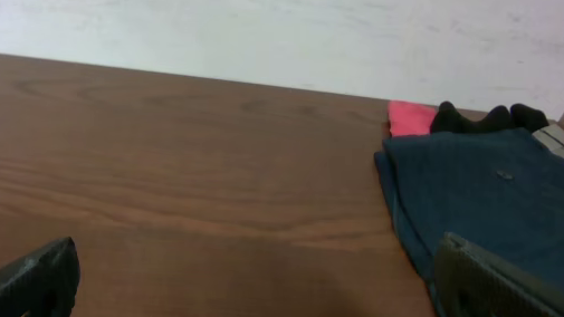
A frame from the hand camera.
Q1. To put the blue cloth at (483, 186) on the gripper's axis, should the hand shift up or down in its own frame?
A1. down

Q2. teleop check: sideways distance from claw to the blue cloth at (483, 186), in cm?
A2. 22.4 centimetres to the right

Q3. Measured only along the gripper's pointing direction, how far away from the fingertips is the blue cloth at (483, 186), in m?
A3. roughly 0.228 metres

